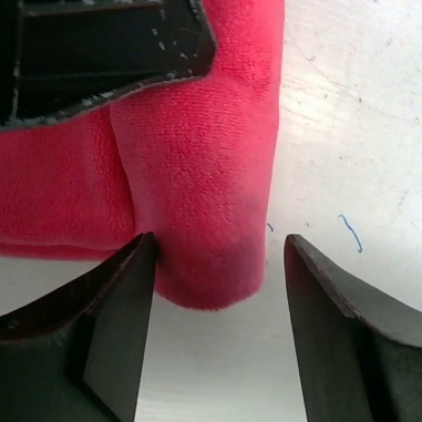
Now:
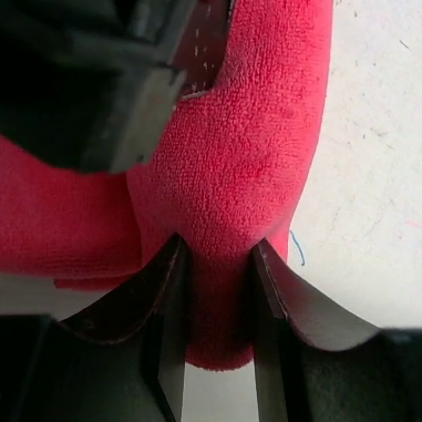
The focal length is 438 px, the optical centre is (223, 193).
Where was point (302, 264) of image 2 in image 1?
[359, 250]
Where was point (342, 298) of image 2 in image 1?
[417, 291]
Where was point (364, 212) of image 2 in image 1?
out of view
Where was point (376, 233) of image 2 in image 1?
out of view
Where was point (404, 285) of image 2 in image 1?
out of view
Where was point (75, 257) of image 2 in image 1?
moved
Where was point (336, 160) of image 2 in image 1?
[399, 138]
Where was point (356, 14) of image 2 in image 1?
out of view
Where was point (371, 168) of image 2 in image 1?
out of view
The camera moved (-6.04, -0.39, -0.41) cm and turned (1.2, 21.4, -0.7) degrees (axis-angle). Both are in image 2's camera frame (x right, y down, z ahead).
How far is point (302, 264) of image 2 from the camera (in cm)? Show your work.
Same point in image 1: (359, 250)
Lens distortion: small
Corrected for the turn = (359, 250) rotated by (-1.2, -21.4, 0.7) degrees = (191, 257)
Disparity in x = 191 - 302 = -111 px
Pixels from centre = 191 - 223 = -32 px
Depth = (focal length × move right - pixels from centre × move ahead) / disparity = (438 × (-6.04) - (-32) × (-0.41)) / (-111) = (-2645.52 - 13.12) / (-111) = -2658.64 / (-111) = 24.0 cm
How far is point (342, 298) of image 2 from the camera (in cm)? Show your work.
Same point in image 1: (417, 291)
Lens distortion: small
Corrected for the turn = (417, 291) rotated by (-1.2, -21.4, 0.7) degrees = (241, 293)
Disparity in x = 241 - 342 = -101 px
Pixels from centre = 241 - 223 = 18 px
Depth = (focal length × move right - pixels from centre × move ahead) / disparity = (438 × (-6.04) - 18 × (-0.41)) / (-101) = (-2645.52 - (-7.38)) / (-101) = -2638.14 / (-101) = 26.1 cm
